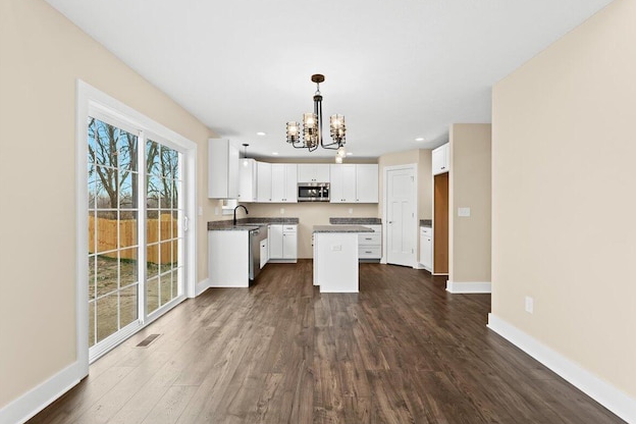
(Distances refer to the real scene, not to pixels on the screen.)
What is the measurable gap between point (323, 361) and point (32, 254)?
203 cm

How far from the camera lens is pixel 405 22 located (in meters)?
2.14

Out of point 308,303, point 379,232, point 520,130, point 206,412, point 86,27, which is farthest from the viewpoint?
point 379,232

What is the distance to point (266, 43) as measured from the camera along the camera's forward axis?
7.89 feet

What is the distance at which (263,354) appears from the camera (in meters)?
2.62

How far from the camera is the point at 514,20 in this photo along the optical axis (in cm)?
213

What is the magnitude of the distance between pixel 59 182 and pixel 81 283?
71 centimetres

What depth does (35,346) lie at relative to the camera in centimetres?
188

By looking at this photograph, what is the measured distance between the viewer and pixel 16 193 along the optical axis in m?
1.78

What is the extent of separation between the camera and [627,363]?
6.06 feet

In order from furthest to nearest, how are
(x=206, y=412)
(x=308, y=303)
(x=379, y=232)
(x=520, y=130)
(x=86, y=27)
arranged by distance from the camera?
(x=379, y=232) → (x=308, y=303) → (x=520, y=130) → (x=86, y=27) → (x=206, y=412)

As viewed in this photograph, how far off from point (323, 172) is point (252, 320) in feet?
14.9

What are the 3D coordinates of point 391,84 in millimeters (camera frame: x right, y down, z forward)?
(740, -1279, 3194)

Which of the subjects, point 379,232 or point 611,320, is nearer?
point 611,320

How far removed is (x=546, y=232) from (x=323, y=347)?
2.02 m

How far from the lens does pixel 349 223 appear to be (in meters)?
7.53

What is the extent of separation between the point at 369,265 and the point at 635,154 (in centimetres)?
530

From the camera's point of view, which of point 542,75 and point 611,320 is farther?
point 542,75

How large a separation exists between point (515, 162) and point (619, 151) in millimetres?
989

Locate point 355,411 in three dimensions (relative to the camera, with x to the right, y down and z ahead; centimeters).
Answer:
(22, 115, 186)

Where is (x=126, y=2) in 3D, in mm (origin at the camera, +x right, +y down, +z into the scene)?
(-1162, -1274, 1952)

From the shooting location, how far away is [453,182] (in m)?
4.57

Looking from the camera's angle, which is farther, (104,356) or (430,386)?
(104,356)
